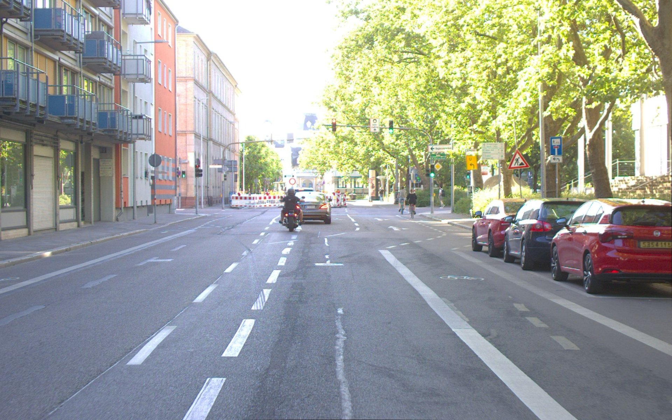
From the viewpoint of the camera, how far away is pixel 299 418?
8170 millimetres

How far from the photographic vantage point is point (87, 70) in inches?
1806

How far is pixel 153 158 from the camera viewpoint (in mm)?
62426

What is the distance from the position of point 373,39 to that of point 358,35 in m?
2.08

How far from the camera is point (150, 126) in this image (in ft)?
182

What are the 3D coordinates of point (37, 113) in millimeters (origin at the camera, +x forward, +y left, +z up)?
(32079, 7908, 2456)

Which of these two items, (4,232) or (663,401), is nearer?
(663,401)

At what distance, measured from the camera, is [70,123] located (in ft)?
127

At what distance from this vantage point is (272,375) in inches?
398

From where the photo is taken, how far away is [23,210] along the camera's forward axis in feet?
120

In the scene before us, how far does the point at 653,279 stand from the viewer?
1806 centimetres

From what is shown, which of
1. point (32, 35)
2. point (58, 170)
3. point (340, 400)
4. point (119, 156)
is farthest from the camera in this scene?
point (119, 156)

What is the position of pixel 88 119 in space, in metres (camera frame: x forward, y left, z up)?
(39.09, 8.01, 2.79)

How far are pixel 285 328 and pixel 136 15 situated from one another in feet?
144

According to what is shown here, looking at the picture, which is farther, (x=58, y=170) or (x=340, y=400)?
(x=58, y=170)

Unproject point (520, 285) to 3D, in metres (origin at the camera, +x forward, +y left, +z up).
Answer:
(20.51, -3.19, -1.35)

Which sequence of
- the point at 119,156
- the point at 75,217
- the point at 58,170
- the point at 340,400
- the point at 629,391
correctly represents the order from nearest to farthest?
the point at 340,400, the point at 629,391, the point at 58,170, the point at 75,217, the point at 119,156

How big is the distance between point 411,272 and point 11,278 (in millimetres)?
7528

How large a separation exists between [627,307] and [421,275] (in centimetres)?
494

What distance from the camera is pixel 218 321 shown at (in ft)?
46.6

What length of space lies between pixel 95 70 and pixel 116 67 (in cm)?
102

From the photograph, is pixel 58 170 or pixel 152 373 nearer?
pixel 152 373

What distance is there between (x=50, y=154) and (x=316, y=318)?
27084mm
